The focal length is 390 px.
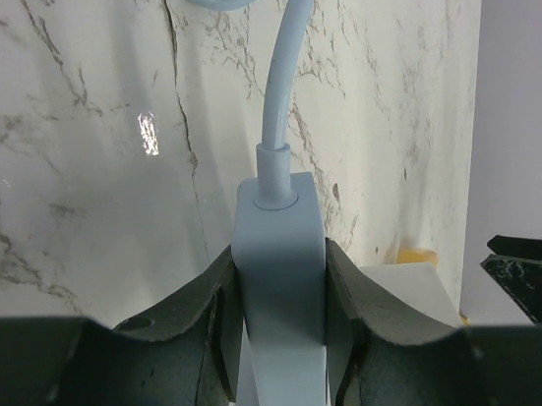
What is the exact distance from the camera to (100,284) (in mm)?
133

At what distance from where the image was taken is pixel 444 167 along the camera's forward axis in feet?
1.49

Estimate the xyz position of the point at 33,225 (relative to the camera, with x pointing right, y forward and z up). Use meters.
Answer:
(-0.069, 0.114, -0.007)

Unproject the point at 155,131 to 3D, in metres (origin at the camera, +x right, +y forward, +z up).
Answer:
(-0.042, 0.142, 0.026)

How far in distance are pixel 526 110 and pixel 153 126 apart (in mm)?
608

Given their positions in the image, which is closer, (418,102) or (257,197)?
(257,197)

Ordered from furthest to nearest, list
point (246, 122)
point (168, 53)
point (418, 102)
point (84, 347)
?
point (418, 102) → point (246, 122) → point (168, 53) → point (84, 347)

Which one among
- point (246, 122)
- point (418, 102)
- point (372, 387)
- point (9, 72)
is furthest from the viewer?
point (418, 102)

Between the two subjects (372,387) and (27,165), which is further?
(27,165)

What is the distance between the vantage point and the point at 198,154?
0.16 m

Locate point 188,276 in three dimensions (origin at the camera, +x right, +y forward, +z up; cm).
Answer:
(-3.5, 16.3, -3.1)

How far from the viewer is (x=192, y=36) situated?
0.484ft

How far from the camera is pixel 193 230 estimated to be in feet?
0.53

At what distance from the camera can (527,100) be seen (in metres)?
0.55

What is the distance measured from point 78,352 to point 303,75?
192 millimetres

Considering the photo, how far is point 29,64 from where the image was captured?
0.11 m

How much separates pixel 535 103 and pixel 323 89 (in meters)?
0.49

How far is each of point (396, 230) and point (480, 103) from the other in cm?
36.8

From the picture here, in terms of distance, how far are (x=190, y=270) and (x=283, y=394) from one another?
6.1 centimetres

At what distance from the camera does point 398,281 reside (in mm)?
176

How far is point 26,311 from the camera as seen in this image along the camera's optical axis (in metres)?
0.12

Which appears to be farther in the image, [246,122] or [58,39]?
[246,122]
